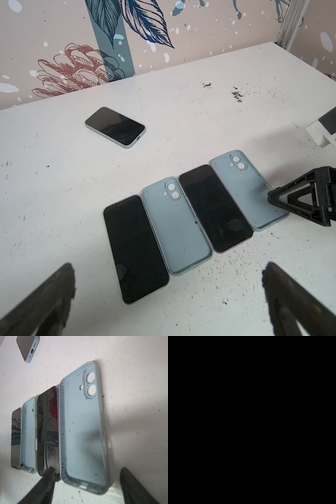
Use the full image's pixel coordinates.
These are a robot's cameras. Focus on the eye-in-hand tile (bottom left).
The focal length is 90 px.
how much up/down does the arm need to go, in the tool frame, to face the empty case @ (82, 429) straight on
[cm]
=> 1.5 cm up
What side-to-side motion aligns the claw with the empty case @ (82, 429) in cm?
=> 0.7 cm left
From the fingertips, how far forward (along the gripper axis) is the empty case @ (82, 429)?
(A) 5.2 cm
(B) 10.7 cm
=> A
